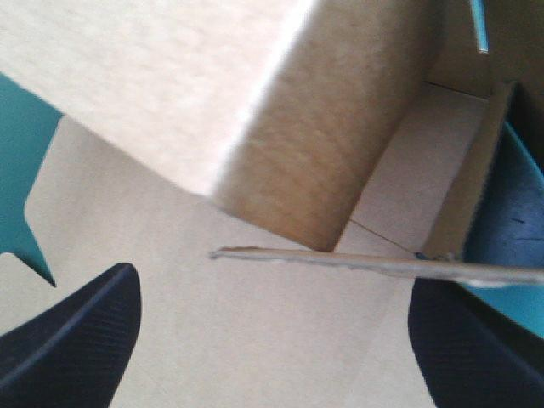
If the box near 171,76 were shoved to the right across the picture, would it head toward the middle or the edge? the middle
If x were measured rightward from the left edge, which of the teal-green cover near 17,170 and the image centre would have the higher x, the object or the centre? the centre
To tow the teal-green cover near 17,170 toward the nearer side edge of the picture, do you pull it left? yes
